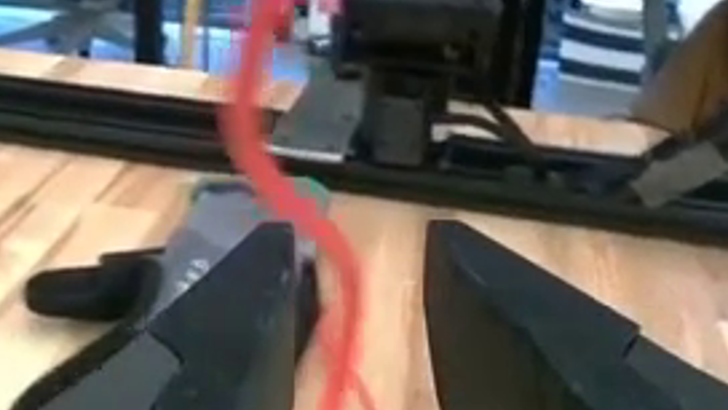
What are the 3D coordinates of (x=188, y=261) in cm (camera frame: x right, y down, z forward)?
(-8.8, 2.8, 43.2)

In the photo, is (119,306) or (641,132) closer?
(119,306)

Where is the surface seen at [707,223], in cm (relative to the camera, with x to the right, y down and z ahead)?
(19.6, 0.9, 53.0)

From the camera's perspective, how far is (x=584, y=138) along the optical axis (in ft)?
2.110

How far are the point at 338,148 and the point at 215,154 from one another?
0.265ft

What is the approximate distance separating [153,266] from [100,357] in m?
0.074

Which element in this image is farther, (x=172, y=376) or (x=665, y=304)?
(x=665, y=304)

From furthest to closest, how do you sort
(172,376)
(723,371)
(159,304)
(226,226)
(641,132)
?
(641,132) → (226,226) → (723,371) → (159,304) → (172,376)

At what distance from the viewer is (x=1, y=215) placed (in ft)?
1.614

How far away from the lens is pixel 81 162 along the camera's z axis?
1.840 ft

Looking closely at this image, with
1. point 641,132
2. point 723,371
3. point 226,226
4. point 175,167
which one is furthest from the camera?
point 641,132

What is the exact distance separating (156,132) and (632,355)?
0.535 m

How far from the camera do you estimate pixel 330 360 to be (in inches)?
15.99

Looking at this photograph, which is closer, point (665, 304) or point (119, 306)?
point (119, 306)

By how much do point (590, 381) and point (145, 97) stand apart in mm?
582

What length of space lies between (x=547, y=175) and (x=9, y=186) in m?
0.334

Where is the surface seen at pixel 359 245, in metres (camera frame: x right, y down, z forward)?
(-0.004, 0.022, 0.500)

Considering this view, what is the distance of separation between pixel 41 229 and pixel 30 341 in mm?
106

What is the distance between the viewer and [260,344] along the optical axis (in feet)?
0.242

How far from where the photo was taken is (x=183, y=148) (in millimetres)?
564

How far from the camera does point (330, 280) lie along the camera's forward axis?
1.520 ft

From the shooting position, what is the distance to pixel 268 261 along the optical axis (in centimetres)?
9.1

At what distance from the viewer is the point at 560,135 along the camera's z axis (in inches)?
25.41
